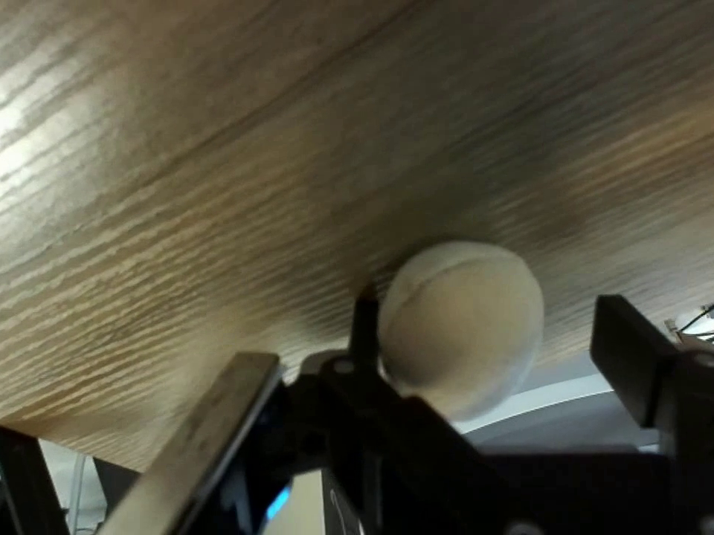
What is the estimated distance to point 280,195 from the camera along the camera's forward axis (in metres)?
0.13

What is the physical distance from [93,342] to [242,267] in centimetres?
5.5

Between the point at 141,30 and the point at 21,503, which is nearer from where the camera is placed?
the point at 141,30

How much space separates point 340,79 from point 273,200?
35 millimetres

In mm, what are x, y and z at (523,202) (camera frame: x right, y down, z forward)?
(43, -17, 138)

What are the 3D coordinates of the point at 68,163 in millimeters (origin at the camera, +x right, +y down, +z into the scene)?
(-60, -22, 120)

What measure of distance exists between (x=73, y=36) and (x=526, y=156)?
3.73 inches

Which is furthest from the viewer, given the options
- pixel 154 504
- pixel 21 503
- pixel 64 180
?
pixel 21 503

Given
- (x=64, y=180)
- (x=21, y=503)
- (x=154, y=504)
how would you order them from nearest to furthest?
1. (x=154, y=504)
2. (x=64, y=180)
3. (x=21, y=503)

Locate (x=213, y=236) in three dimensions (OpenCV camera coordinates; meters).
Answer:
(-0.035, -0.008, 0.139)

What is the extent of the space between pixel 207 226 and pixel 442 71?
67 millimetres

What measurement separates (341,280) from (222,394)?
0.05m

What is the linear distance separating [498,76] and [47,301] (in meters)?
0.13

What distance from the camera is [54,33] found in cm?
10.0

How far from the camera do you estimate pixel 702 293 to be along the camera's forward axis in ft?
0.57

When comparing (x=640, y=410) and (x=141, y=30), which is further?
(x=640, y=410)

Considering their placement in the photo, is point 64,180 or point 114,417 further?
point 114,417

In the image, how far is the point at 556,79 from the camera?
4.42 inches

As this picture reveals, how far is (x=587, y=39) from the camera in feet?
0.35

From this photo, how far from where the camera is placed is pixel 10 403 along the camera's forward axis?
188 mm

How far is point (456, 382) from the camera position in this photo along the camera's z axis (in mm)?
139

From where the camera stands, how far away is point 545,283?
0.537ft

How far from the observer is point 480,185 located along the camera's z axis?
13.2 centimetres
